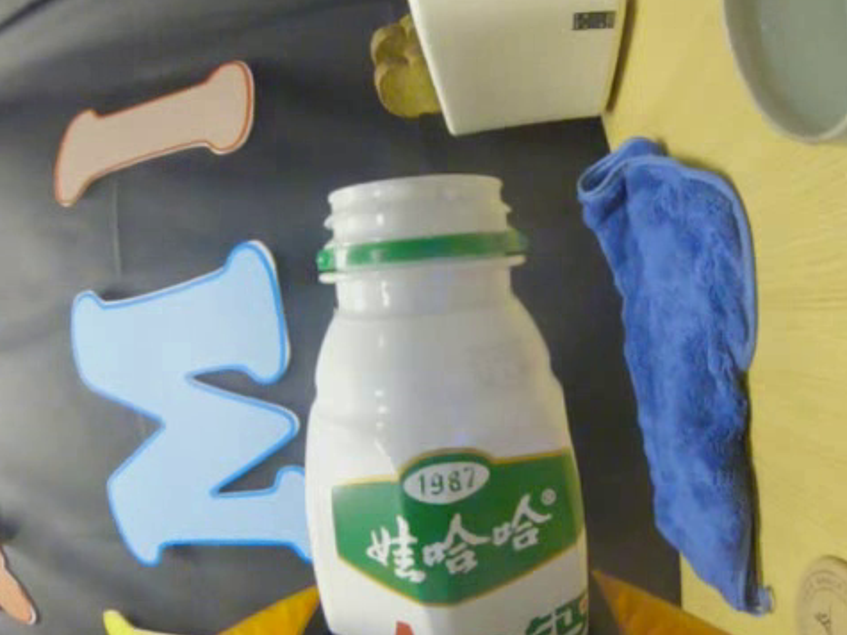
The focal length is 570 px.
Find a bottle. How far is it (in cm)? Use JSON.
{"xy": [443, 491], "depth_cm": 9.3}
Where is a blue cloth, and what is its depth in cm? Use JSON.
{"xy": [666, 214], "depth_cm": 38.8}
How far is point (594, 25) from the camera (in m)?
0.368
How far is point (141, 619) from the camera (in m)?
0.635
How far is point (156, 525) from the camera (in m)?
0.624
